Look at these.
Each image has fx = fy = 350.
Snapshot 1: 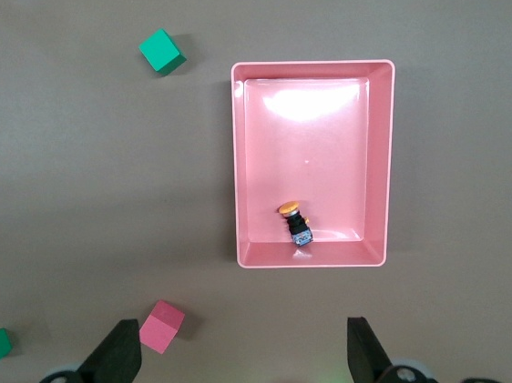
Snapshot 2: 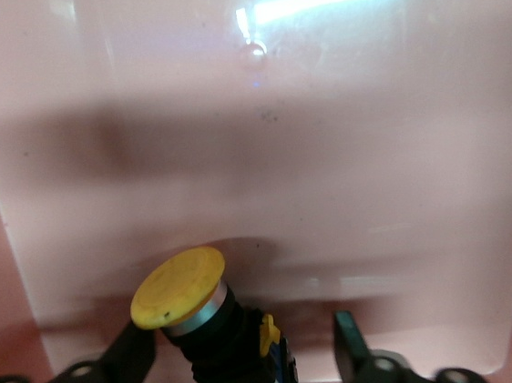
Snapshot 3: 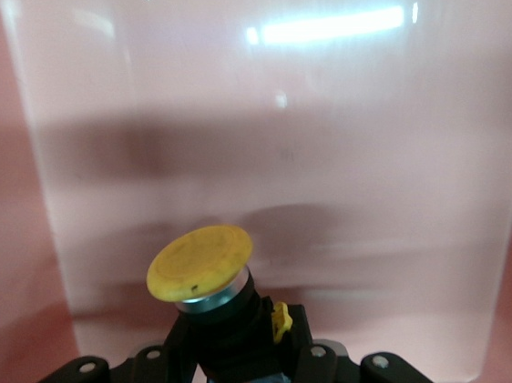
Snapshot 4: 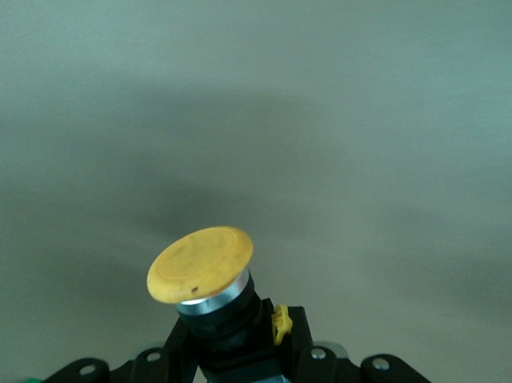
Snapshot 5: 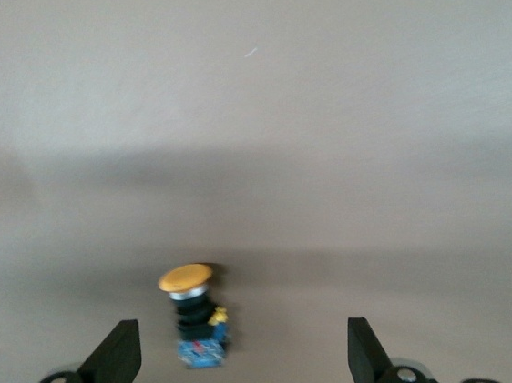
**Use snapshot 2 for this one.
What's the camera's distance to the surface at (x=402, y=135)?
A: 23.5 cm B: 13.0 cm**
B

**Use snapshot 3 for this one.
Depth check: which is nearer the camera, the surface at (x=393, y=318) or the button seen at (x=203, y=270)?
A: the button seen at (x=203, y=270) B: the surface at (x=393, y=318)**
A

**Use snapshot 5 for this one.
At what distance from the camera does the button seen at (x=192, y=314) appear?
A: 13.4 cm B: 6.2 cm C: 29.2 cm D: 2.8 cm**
C

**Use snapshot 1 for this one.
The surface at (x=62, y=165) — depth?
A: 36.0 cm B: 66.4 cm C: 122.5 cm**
B

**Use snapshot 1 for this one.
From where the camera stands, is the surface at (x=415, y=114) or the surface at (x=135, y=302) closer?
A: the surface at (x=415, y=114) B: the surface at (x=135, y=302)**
A

